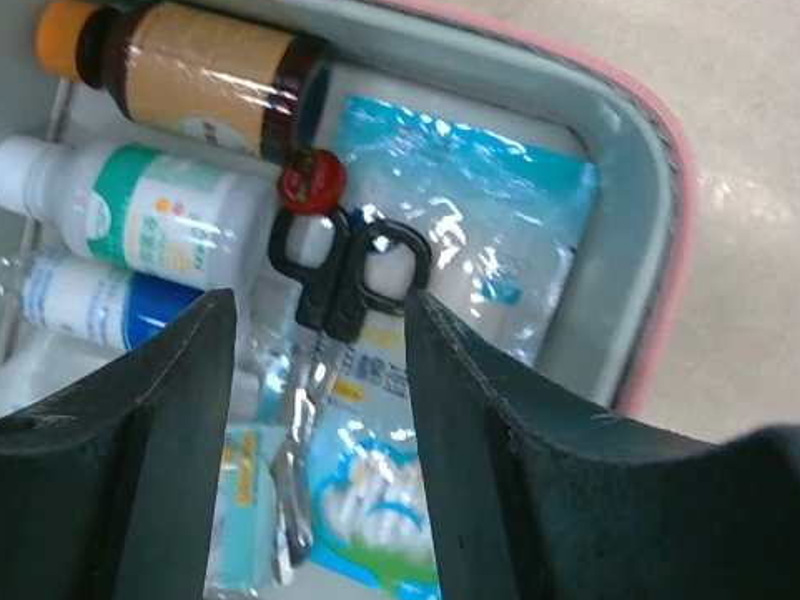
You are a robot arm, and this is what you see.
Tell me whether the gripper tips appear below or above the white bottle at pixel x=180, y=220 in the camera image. The gripper tips appear below the white bottle at pixel x=180, y=220 in the camera image.
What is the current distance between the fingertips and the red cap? That's about 9.3 cm.
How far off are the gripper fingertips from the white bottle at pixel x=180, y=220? About 8.1 cm straight-line.
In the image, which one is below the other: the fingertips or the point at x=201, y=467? In the image, the point at x=201, y=467 is below the fingertips.
